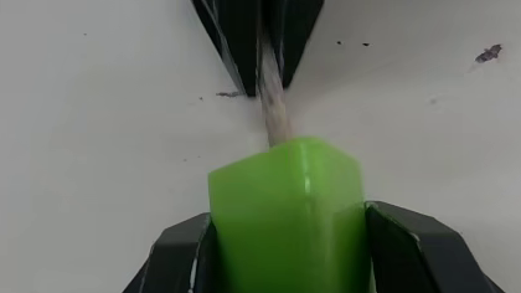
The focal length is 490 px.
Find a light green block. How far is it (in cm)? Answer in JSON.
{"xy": [290, 230], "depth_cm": 8.1}
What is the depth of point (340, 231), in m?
0.083
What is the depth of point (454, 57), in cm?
10.8
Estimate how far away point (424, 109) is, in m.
0.105
